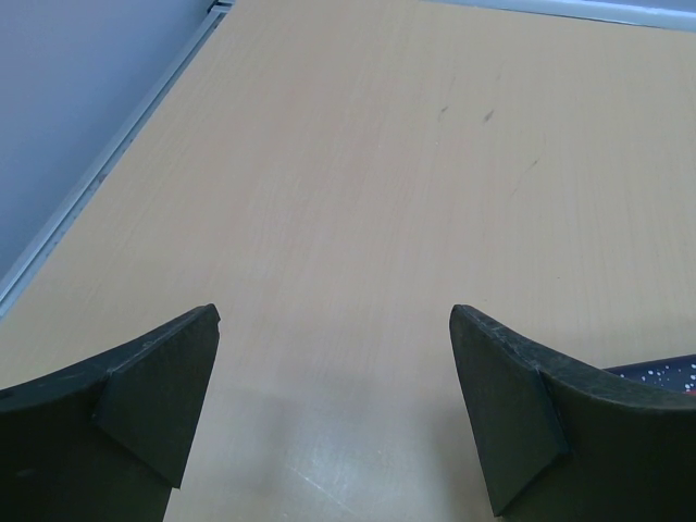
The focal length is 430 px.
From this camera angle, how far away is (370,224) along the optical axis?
267mm

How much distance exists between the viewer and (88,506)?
0.078 m

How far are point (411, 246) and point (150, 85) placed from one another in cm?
30.5

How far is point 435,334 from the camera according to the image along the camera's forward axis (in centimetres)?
22.7

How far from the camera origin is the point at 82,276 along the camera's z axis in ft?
0.821

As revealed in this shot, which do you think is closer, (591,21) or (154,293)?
(154,293)

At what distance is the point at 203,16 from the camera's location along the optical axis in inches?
17.68

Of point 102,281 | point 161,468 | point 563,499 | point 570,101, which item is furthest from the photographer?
point 570,101

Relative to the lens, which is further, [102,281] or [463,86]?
[463,86]

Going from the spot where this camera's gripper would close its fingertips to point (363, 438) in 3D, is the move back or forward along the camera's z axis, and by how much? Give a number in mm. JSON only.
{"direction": "forward", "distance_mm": 50}

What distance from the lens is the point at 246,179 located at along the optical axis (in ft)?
0.947

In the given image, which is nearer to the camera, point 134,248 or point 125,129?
point 134,248

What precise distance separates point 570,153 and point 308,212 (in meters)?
0.188

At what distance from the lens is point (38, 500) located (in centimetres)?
6.7

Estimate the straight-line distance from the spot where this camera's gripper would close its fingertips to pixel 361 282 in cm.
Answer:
9.6

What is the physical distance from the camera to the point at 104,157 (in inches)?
12.99

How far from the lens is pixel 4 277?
270mm

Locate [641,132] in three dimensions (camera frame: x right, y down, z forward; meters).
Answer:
(0.211, -0.099, 0.307)

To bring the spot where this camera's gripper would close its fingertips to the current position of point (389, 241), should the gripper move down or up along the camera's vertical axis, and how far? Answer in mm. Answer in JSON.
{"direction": "up", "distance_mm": 32}

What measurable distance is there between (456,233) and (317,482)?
0.522 feet

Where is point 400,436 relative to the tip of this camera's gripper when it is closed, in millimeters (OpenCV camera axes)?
(29, 63, 50)

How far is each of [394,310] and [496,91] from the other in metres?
0.212

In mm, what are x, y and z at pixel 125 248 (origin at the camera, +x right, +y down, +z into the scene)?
(-139, -12, 260)

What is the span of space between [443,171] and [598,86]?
0.163 meters

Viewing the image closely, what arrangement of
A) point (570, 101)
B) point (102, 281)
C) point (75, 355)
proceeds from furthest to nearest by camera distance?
point (570, 101), point (102, 281), point (75, 355)

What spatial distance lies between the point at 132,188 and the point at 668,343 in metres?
0.336

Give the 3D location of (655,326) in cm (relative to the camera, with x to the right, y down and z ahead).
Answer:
(16.4, 3.2, 22.6)
